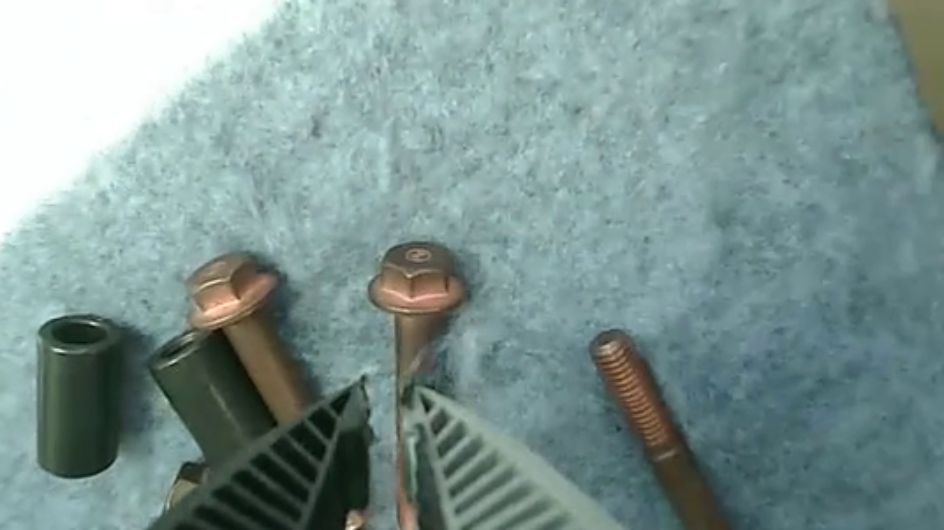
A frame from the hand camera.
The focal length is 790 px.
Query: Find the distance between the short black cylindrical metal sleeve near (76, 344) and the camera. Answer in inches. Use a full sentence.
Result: The short black cylindrical metal sleeve near (76, 344) sits 7.3 inches from the camera.
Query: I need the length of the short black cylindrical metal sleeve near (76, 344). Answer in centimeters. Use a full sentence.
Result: Measured along its longest side, the short black cylindrical metal sleeve near (76, 344) is about 3.7 centimeters.
